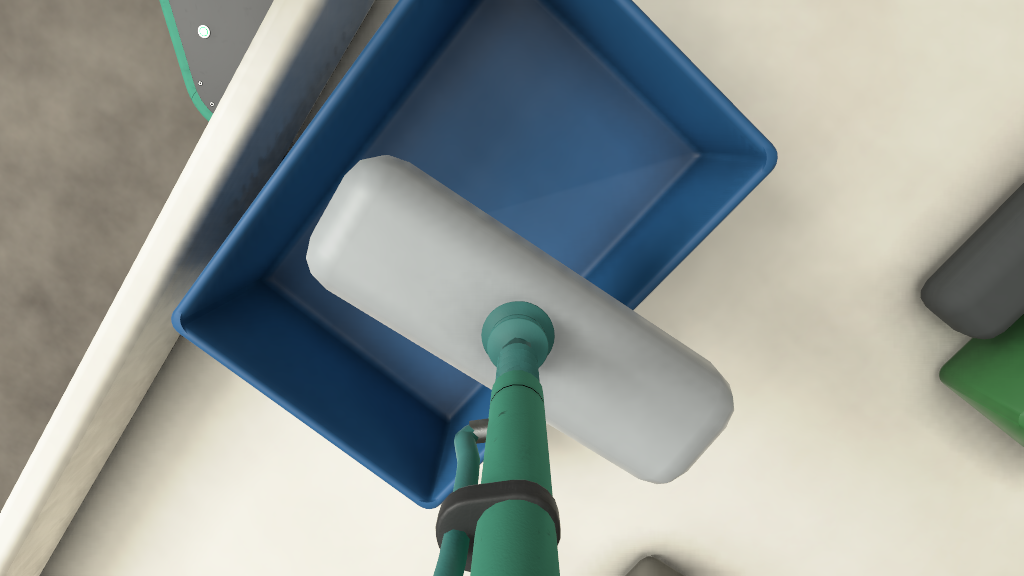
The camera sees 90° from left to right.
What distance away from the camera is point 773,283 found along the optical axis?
18.88 inches

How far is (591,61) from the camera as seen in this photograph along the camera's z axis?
42.2cm

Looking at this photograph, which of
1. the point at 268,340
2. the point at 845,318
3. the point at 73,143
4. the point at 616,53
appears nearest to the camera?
the point at 616,53

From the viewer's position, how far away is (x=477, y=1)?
16.14 inches

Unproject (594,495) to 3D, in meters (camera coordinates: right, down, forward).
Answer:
(0.087, 0.220, 0.546)

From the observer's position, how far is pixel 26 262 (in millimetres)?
1294

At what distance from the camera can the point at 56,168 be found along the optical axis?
1.230 meters

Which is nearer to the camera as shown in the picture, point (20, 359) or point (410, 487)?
point (410, 487)

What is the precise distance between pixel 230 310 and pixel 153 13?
1.111 metres

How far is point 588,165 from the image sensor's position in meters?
0.445

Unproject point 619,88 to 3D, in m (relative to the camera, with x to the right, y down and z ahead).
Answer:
(0.089, -0.166, 0.428)

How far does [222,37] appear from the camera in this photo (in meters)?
0.905

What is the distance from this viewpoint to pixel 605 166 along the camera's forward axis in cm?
44.5

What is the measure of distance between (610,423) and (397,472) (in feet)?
0.733

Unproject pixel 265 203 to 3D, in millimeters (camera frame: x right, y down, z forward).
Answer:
(-162, -55, 337)

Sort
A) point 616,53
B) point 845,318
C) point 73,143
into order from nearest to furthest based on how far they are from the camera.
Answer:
point 616,53
point 845,318
point 73,143

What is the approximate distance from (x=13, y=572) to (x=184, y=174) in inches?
17.60

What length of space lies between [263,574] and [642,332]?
1.866ft

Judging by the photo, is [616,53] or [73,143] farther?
[73,143]

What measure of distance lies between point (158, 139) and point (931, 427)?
1.511 metres

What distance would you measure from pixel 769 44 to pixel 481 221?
1.126ft

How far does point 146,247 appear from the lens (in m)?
0.387

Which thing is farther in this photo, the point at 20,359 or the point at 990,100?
the point at 20,359
